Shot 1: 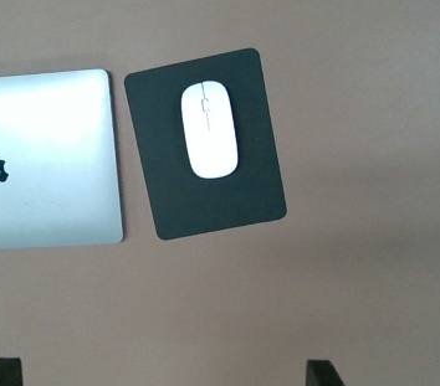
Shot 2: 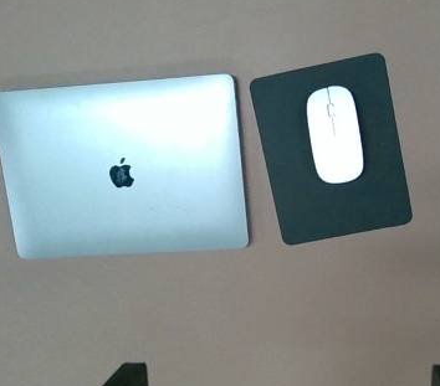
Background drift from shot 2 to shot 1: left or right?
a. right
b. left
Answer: b
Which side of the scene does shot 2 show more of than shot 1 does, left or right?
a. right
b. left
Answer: b
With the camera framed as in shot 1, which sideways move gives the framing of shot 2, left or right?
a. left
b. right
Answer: a
